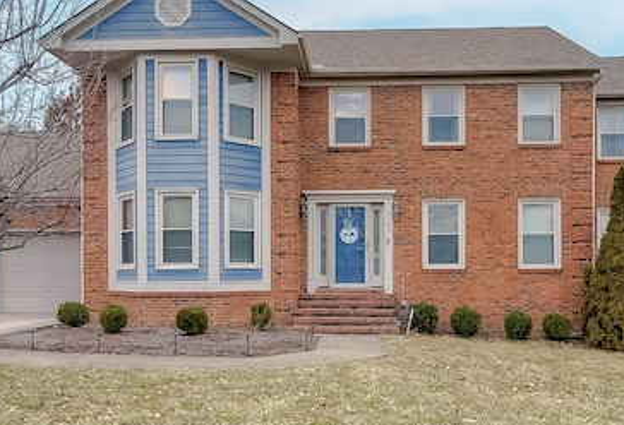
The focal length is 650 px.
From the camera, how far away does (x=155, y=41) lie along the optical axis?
1245 cm

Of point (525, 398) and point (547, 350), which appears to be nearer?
point (525, 398)

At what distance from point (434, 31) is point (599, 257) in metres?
7.43

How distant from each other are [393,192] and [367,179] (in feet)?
2.15

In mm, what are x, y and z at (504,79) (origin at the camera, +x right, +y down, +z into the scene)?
(4301, -2985, 15018)

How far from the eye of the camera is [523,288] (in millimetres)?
14877

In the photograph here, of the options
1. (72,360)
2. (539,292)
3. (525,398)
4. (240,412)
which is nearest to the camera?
(240,412)

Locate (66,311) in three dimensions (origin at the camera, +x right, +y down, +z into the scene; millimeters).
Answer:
(-4855, 1945, 12363)

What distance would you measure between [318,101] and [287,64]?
1572 millimetres

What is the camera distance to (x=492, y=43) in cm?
1642

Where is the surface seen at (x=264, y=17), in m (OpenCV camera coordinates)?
(-0.93, -3.77, 12.54)

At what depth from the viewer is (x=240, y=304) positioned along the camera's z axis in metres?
12.9

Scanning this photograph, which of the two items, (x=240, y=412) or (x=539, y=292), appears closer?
(x=240, y=412)

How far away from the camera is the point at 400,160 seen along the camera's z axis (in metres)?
14.9

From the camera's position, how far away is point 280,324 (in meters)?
13.1

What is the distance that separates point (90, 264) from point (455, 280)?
8022 mm

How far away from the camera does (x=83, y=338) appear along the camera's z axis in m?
11.1

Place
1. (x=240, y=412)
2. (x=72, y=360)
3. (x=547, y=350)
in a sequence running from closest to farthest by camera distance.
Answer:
(x=240, y=412)
(x=72, y=360)
(x=547, y=350)

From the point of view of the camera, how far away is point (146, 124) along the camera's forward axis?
41.2ft

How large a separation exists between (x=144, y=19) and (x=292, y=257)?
5620mm

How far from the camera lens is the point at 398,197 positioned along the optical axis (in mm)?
14843

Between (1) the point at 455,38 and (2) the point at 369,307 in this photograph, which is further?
(1) the point at 455,38

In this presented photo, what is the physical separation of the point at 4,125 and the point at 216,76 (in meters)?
6.03
